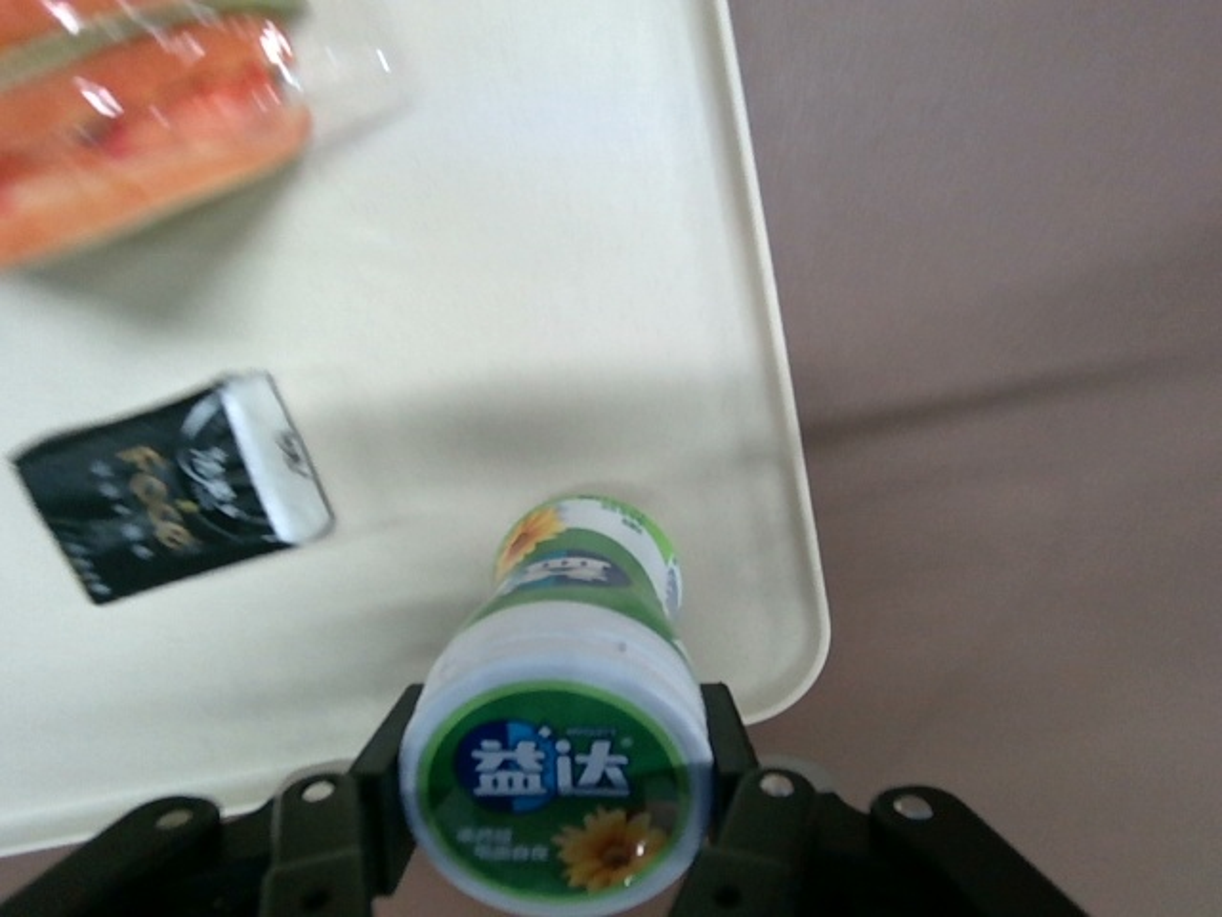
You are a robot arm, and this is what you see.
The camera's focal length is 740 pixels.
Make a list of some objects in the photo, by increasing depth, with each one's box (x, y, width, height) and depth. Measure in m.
- plastic wrapped bread: [0, 0, 311, 267]; 0.165 m
- black coffee packet: [13, 373, 319, 231]; 0.217 m
- white plastic tray: [0, 0, 829, 852]; 0.223 m

